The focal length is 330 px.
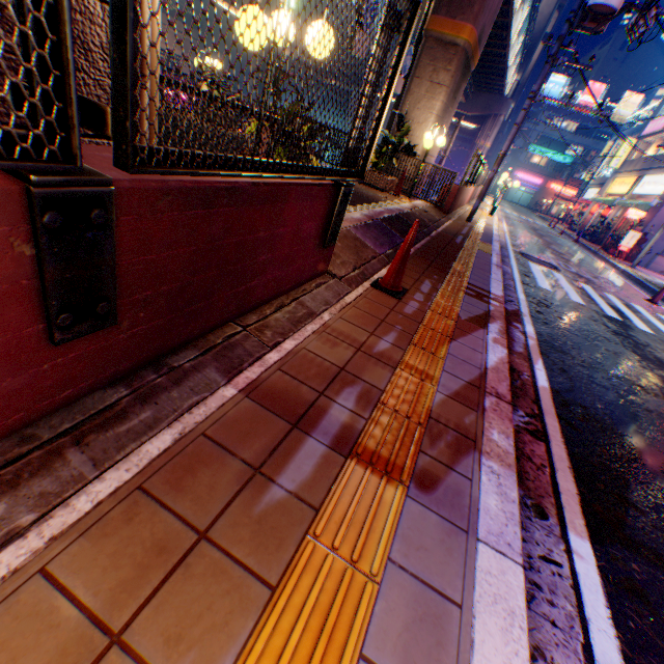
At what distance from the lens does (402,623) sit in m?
1.22

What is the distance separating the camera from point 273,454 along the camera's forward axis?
164cm

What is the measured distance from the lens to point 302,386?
212 centimetres

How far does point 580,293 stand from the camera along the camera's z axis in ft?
28.8

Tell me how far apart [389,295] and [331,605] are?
3133 millimetres

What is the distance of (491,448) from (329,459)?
3.78ft

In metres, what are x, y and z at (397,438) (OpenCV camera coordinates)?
(0.39, 0.63, 1.98)

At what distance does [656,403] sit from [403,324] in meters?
3.59

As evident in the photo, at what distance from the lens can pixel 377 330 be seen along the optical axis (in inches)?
121

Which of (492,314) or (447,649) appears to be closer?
(447,649)

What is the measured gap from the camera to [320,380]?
2.23 metres

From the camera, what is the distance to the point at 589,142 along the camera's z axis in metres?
56.9

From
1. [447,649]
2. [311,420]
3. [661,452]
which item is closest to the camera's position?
[447,649]

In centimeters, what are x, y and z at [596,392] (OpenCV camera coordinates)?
(310, 71, 389)

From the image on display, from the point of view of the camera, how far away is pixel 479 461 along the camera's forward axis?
2.04 metres

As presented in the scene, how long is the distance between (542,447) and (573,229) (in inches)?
1558

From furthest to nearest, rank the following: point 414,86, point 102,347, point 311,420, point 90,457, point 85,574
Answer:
point 414,86 → point 311,420 → point 102,347 → point 90,457 → point 85,574

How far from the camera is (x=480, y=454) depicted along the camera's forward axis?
6.86 feet

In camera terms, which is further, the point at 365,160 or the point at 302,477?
the point at 365,160

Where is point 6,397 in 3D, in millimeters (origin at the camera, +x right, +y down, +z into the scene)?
(-1197, 242, 1222)

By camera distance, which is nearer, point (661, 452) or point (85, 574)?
point (85, 574)

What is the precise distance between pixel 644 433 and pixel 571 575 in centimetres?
252

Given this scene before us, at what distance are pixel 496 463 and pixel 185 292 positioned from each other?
6.94 ft
